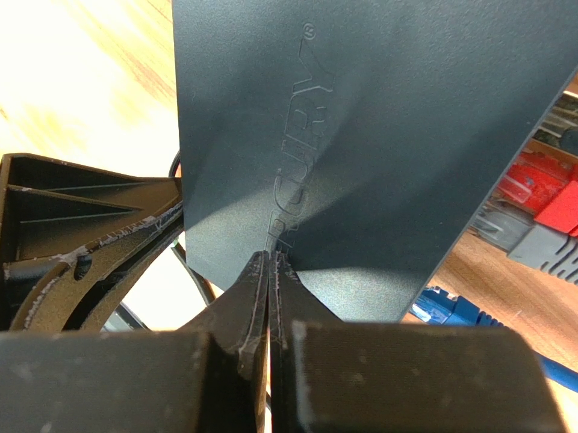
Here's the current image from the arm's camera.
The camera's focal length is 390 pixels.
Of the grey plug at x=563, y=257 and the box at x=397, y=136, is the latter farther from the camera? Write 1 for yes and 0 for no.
0
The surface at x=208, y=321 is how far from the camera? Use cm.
Approximately 8.1 centimeters.
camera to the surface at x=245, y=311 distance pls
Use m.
Approximately 0.087 meters.
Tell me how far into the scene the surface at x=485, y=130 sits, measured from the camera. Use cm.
Approximately 7.9 centimeters.
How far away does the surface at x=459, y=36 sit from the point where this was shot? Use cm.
Approximately 7.3 centimeters.
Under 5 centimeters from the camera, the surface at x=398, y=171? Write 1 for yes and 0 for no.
0
